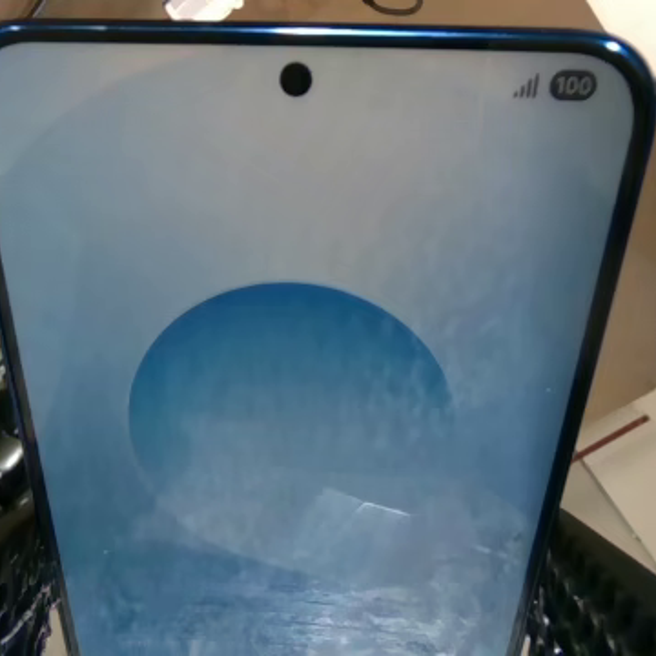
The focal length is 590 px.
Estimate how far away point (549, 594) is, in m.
0.09
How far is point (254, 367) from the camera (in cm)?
7.3
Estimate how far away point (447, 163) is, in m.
0.06
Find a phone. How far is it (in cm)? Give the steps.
Position in the image: (303, 210)
Edges: (3, 337), (599, 343)
Size in the image = sqrt((599 - 3)^2 + (343 - 337)^2) = 596 px
Real size ≈ 7.2 cm
Distance from the camera = focal length * real size / size in the image = 590 * 7.2 / 596 = 7.1 cm
